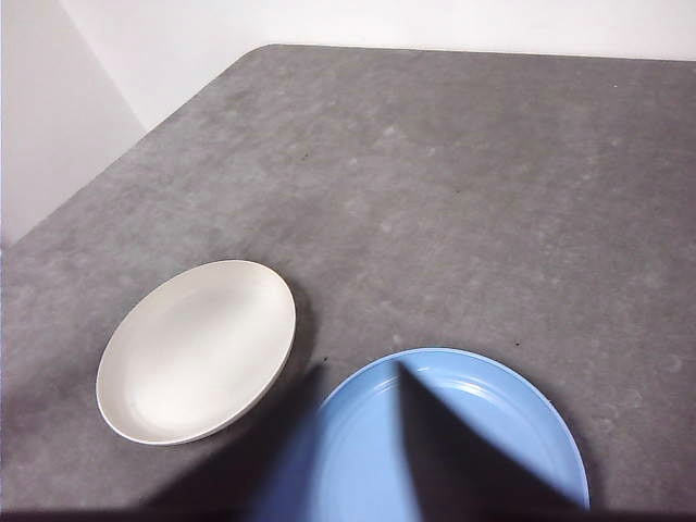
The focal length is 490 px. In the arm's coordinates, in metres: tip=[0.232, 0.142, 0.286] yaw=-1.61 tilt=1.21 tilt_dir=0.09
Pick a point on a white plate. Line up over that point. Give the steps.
White plate: pixel (198, 348)
Going straight down, the gripper lands: below the image
Error right in the image ≈ -0.241 m
Error up in the image ≈ 0.226 m
Image right, in the arm's axes = (cos(yaw), sin(yaw)) = (cos(-1.61), sin(-1.61)) = (-0.039, -0.999)
Image up, in the arm's axes = (-sin(yaw), cos(yaw)) = (0.999, -0.039)
Move = error right × image right + error up × image up = -0.241 × (-0.039, -0.999) + 0.226 × (0.999, -0.039) = (0.235, 0.232) m
Target = tip + move = (0.232, 0.142) + (0.235, 0.232) = (0.467, 0.374) m
Length of the move = √(0.235² + 0.232²) = 0.330 m
Lined up before moving (within 0.02 m)? 0.330 ≥ 0.02, so no
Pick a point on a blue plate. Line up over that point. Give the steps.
Blue plate: pixel (509, 415)
Going straight down, the gripper lands: below the image
Error right in the image ≈ 0.038 m
Error up in the image ≈ 0.116 m
Image right, in the arm's axes = (cos(yaw), sin(yaw)) = (cos(-1.61), sin(-1.61)) = (-0.039, -0.999)
Image up, in the arm's axes = (-sin(yaw), cos(yaw)) = (0.999, -0.039)
Move = error right × image right + error up × image up = 0.038 × (-0.039, -0.999) + 0.116 × (0.999, -0.039) = (0.114, -0.042) m
Target = tip + move = (0.232, 0.142) + (0.114, -0.042) = (0.346, 0.100) m
Length of the move = √(0.114² + (-0.042)²) = 0.121 m
Lined up before moving (within 0.02 m)? 0.121 ≥ 0.02, so no
